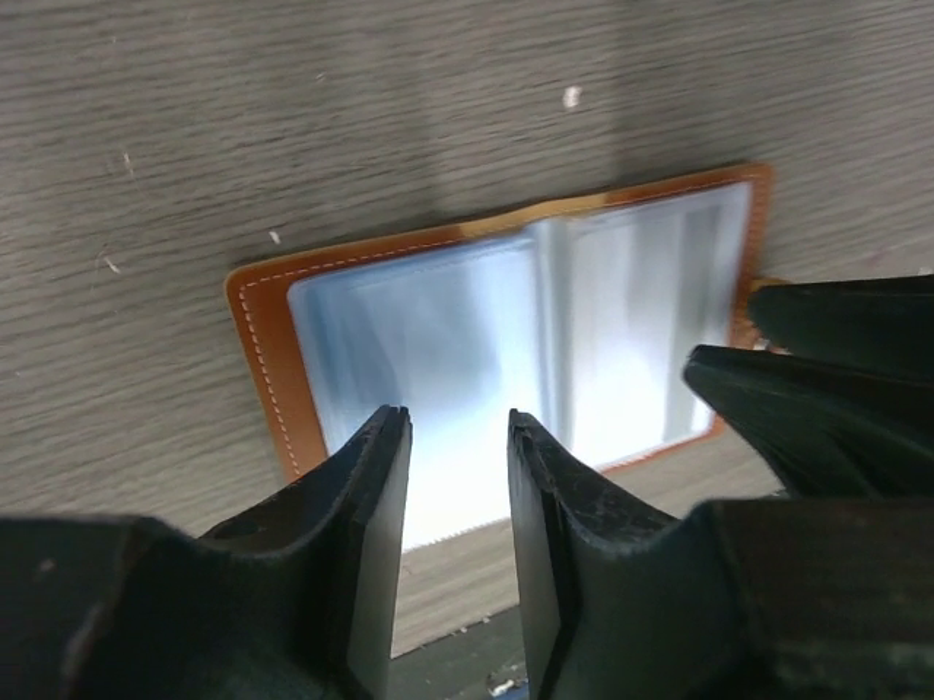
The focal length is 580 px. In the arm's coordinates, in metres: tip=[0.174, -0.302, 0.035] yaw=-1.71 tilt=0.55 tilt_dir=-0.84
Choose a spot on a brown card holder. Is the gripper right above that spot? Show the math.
Brown card holder: pixel (257, 288)
Where the gripper would land: (435, 394)
Gap right in the picture ~ -0.042 m
Gap up in the picture ~ 0.036 m
Picture right, in the arm's axes = (cos(yaw), sin(yaw)) = (cos(-1.71), sin(-1.71)) = (-0.139, -0.990)
Picture up, in the arm's axes = (-sin(yaw), cos(yaw)) = (0.990, -0.139)
Move = gap right * picture right + gap up * picture up = -0.042 * (-0.139, -0.990) + 0.036 * (0.990, -0.139) = (0.041, 0.037) m
New position = tip + move = (0.174, -0.302) + (0.041, 0.037) = (0.215, -0.265) m
Length of the move = sqrt(0.041**2 + 0.037**2) = 0.055 m
Lined up (within 0.02 m)? 0.055 >= 0.02, so no
